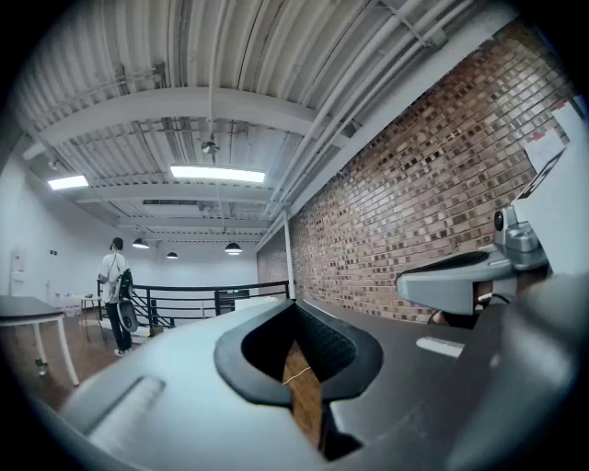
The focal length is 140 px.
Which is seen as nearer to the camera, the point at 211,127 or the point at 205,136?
the point at 211,127

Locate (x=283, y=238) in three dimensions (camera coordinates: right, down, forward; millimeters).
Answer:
(-309, 144, 3714)

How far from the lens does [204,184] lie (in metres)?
2.480

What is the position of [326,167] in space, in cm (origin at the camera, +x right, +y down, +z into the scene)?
(47.4, -101.0, 199.8)

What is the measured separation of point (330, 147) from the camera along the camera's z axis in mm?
2077

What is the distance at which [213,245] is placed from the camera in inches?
233.54

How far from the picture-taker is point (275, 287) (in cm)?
444.4

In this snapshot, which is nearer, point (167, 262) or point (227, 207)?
point (227, 207)

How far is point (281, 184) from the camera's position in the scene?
2.288m

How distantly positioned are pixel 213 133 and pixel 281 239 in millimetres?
3082

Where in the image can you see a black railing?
(184, 296)

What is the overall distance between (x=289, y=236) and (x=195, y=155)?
233.9cm

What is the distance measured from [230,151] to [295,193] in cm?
175.6

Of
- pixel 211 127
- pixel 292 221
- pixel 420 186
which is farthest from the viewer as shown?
pixel 292 221

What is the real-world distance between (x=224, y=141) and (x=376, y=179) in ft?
6.749

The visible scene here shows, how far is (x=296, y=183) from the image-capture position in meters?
2.319

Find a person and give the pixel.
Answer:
(115, 276)

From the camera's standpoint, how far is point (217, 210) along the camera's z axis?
3.230 metres

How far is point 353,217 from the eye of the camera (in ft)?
5.001
